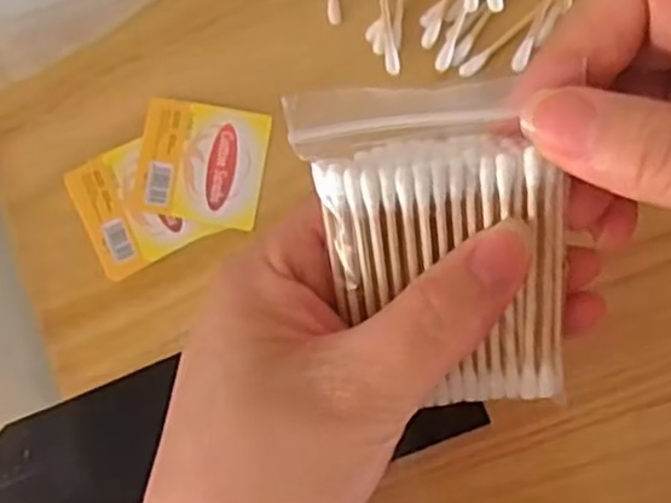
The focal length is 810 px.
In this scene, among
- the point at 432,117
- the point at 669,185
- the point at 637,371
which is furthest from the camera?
the point at 637,371

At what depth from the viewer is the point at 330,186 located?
191 millimetres

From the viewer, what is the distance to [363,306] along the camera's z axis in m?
0.20

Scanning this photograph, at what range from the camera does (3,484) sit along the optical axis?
282mm

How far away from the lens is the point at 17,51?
28.2 centimetres

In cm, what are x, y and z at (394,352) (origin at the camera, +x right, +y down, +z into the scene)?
(1.4, 2.3, 18.4)

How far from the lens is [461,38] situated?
0.27m

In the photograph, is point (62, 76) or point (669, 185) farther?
point (62, 76)

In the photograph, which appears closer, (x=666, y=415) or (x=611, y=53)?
(x=611, y=53)

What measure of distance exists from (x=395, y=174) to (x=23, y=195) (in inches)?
6.17

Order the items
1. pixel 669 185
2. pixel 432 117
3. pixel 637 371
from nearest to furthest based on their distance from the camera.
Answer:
1. pixel 669 185
2. pixel 432 117
3. pixel 637 371

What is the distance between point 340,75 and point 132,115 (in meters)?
0.07

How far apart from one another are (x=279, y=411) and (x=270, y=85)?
13.3 centimetres

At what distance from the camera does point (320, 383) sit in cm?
18.9

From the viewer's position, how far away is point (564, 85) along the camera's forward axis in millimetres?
179

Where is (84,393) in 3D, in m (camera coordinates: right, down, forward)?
(-0.088, 0.050, 0.283)

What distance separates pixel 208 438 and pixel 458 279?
0.229 ft

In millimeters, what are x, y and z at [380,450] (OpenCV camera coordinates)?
(11, 47, 191)

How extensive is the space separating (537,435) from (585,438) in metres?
0.01

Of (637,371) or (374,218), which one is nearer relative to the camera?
(374,218)

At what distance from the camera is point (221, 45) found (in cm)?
28.1

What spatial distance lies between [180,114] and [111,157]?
0.03 metres

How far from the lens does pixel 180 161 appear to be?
27.7 centimetres
